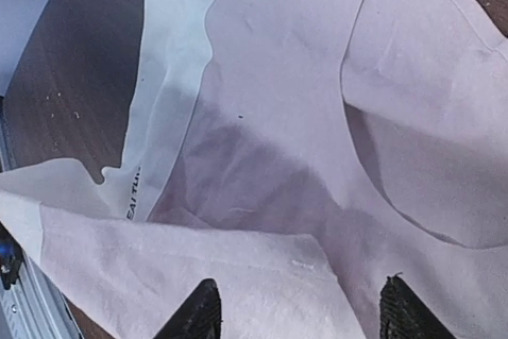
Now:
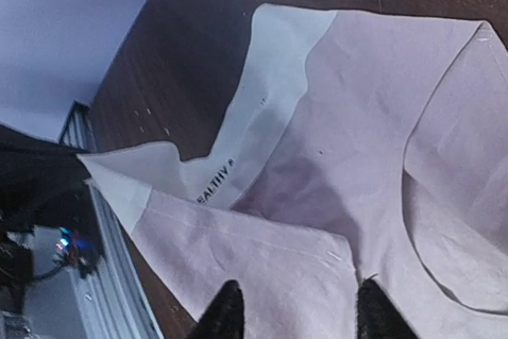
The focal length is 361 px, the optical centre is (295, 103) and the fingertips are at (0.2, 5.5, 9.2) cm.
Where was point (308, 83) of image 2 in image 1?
[212, 44]
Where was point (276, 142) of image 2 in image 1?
[188, 122]
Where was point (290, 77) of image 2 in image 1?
[190, 45]
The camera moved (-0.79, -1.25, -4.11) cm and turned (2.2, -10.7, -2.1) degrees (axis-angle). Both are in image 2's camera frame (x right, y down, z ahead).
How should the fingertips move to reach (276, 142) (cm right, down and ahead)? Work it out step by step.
Match in image 1: (188, 122)
Lens distortion: too large to triangulate
Depth ≈ 24.8 cm
Right of the camera = (x - centre x) · depth / focal length = (276 - 295) · 24.8 / 361 = -1.3 cm
Down from the camera = (y - centre y) · depth / focal length = (142 - 103) · 24.8 / 361 = 2.7 cm
Offset = (right, down, depth) - fingertips = (-1.3, 2.7, 24.8) - (0.2, 5.5, 9.2) = (-1.5, -2.8, 15.6) cm
If I closed now, would that point be between the fingertips? no
